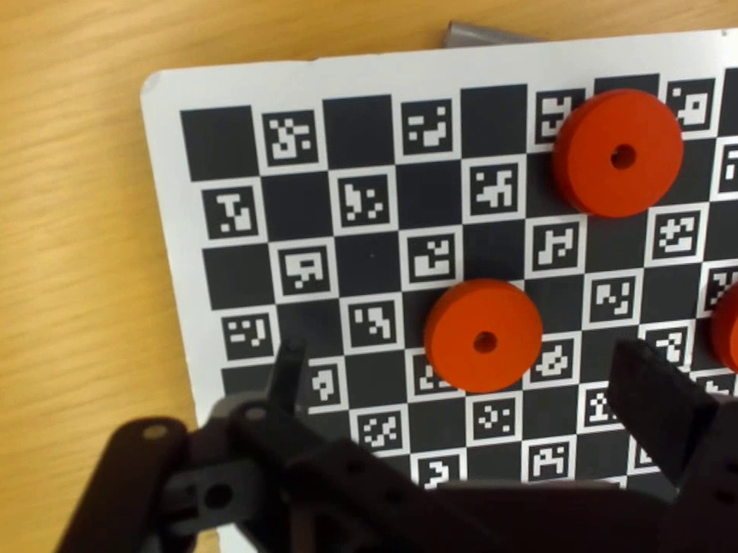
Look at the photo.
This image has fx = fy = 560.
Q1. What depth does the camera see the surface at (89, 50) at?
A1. About 170 mm

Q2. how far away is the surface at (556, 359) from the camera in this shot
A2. About 192 mm

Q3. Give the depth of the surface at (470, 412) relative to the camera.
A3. About 194 mm

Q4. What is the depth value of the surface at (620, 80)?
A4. About 168 mm

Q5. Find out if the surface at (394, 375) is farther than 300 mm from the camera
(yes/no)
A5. No

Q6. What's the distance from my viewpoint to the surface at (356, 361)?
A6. About 185 mm

